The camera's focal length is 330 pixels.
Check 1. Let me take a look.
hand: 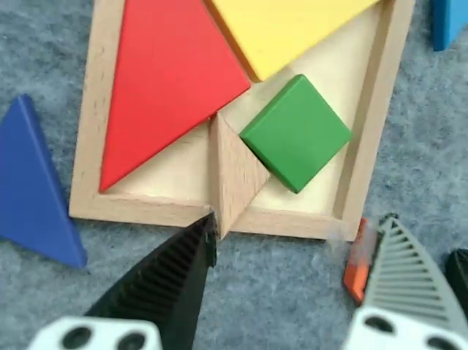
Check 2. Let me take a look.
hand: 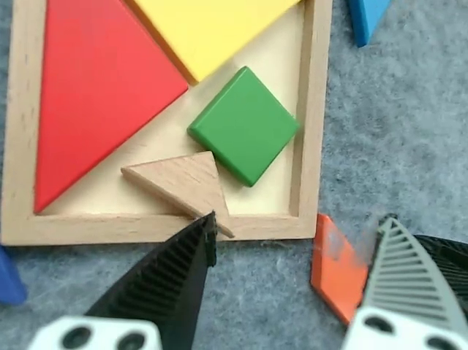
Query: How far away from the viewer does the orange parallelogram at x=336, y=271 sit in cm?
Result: 15.6 centimetres
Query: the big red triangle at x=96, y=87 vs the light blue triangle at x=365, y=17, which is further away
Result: The light blue triangle
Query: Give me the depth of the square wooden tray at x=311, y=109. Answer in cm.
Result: 14.8 centimetres
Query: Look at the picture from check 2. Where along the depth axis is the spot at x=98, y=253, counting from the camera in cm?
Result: 12.4 centimetres
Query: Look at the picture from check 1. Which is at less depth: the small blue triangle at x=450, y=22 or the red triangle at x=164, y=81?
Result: The red triangle
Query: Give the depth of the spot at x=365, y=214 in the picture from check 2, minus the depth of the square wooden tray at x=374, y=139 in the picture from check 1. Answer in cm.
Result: 2.4 centimetres
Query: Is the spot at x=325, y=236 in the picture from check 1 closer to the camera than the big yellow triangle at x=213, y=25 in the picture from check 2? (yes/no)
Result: No
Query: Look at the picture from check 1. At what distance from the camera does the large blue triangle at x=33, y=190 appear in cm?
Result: 11.4 centimetres
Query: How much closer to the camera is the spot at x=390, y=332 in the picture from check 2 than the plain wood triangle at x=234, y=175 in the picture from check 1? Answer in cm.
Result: 6.1 centimetres
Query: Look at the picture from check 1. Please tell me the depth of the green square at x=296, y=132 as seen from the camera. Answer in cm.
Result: 13.4 centimetres
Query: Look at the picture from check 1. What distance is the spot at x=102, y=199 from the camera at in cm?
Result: 12.2 centimetres
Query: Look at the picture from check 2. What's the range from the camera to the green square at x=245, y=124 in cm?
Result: 13.5 centimetres
